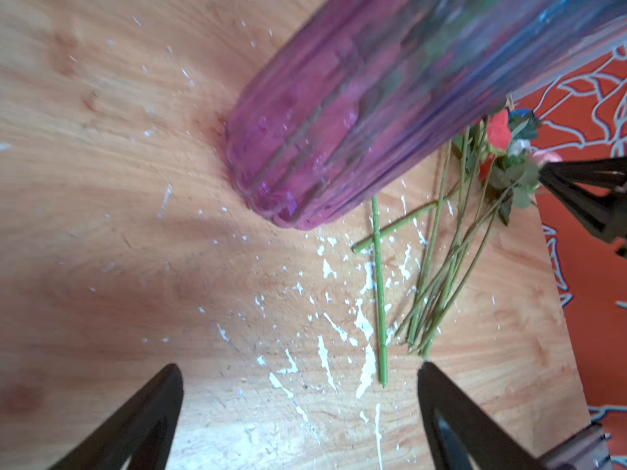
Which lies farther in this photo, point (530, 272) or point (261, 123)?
point (530, 272)

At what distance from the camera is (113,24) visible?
15.8 centimetres

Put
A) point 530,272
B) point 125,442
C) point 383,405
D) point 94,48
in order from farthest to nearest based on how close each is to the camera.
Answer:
point 530,272
point 383,405
point 94,48
point 125,442

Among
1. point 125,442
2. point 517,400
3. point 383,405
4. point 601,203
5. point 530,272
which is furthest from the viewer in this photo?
point 530,272

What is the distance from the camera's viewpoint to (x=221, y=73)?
198mm

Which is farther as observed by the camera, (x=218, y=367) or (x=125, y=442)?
(x=218, y=367)

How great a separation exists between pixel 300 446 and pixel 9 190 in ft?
0.698

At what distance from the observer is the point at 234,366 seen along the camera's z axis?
0.163 meters

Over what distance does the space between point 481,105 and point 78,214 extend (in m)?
0.193

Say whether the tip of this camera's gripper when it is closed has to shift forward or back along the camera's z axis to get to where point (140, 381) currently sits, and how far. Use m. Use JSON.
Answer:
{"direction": "forward", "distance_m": 0.038}

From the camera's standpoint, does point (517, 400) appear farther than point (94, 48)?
Yes

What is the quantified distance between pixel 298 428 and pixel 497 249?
0.401 metres

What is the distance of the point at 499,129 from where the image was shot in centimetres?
42.0

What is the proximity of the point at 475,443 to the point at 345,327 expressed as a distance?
0.154 m

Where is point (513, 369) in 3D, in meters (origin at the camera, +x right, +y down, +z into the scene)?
(0.268, 0.169, 0.377)

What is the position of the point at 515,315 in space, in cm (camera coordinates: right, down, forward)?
(29.9, 11.1, 41.7)

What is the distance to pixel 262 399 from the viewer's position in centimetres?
16.9

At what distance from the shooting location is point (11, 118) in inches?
4.77

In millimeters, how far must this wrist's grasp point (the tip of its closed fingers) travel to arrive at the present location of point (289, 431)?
108

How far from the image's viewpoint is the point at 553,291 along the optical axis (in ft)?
1.767

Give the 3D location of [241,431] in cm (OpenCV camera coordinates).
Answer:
(-4.4, 10.9, 15.8)

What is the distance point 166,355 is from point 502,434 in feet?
0.487

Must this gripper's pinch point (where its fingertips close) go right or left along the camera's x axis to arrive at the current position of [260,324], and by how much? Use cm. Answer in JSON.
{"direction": "left", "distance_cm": 3.0}

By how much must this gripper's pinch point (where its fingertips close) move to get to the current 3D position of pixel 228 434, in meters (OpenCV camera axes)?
(-0.043, 0.061, 0.058)

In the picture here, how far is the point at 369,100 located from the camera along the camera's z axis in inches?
4.41

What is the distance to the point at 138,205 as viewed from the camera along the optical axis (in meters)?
0.148

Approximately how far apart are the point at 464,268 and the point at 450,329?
0.277ft
